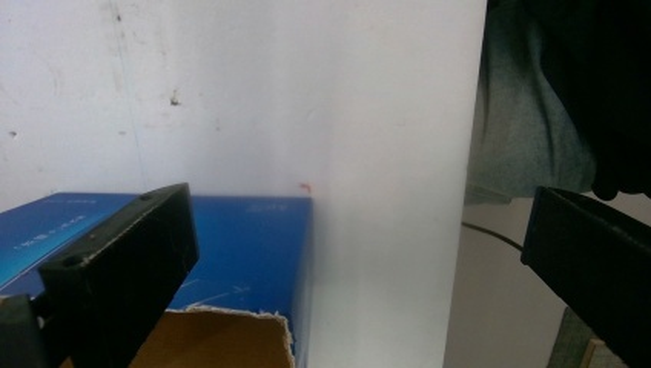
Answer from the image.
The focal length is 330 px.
the spot at column 467, row 339 or the spot at column 513, row 233 farther away ... The spot at column 467, row 339
dist the spot at column 564, row 322 to the spot at column 467, row 339 ... 31.7 centimeters
the spot at column 300, row 100 z distance from camera ... 28.2 centimeters
